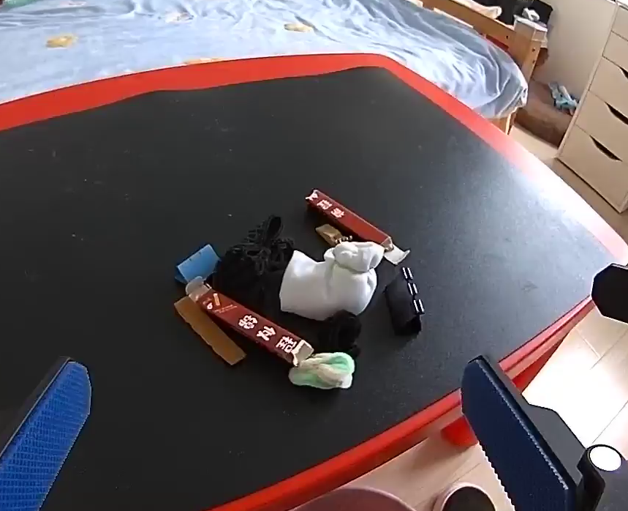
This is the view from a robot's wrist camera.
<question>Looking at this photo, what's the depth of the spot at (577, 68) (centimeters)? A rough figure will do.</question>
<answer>About 181 cm from the camera.</answer>
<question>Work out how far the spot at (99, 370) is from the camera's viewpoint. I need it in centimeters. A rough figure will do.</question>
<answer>The camera is 24 cm from the spot at (99, 370).</answer>
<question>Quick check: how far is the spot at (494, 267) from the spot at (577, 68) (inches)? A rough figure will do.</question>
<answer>Straight line: 82 in.</answer>
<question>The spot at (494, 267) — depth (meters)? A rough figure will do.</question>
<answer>Roughly 0.36 m.</answer>
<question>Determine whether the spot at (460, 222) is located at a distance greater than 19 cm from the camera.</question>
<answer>yes</answer>
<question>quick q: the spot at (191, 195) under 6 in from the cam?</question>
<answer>no</answer>
